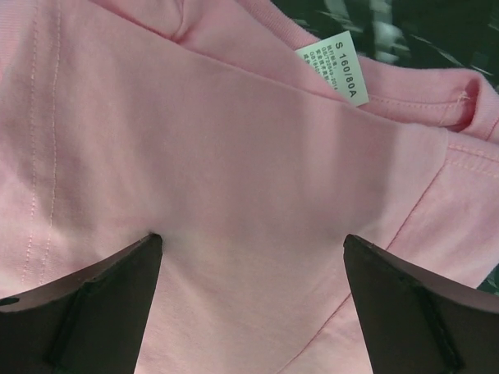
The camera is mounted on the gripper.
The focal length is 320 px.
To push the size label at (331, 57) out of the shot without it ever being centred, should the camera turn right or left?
left
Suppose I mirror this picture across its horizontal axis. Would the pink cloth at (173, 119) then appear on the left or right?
left
